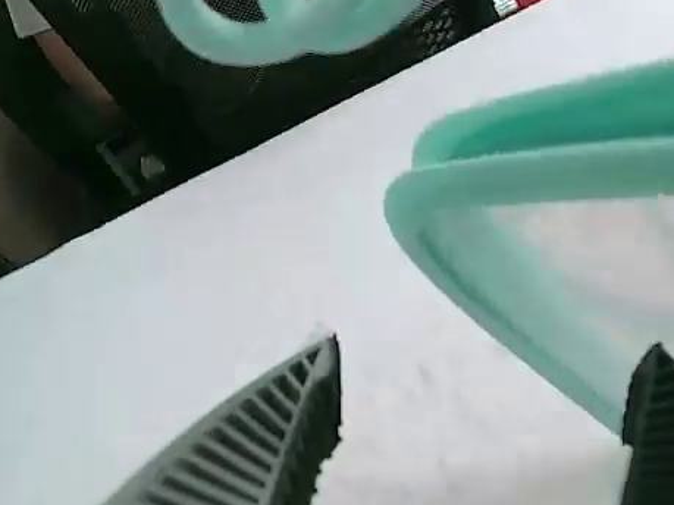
Of point <410, 351> and point <85, 190>, which sits deeper in the scene? Answer: point <85, 190>
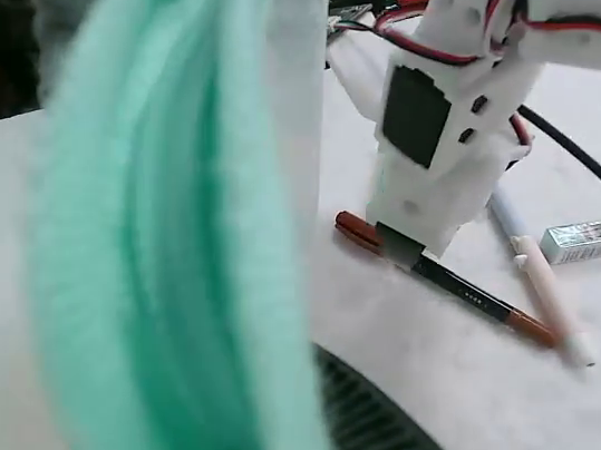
Of point <416, 377> and point <322, 232>, which sits deeper in the scene? Answer: point <322, 232>
